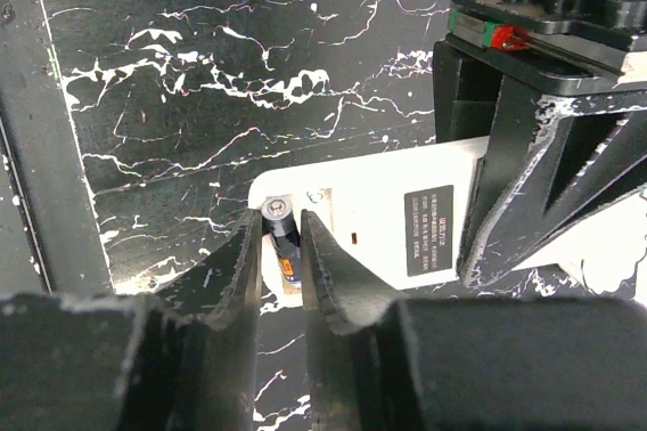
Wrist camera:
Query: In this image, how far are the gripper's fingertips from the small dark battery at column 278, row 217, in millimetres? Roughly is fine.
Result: The small dark battery at column 278, row 217 is 9 mm away.
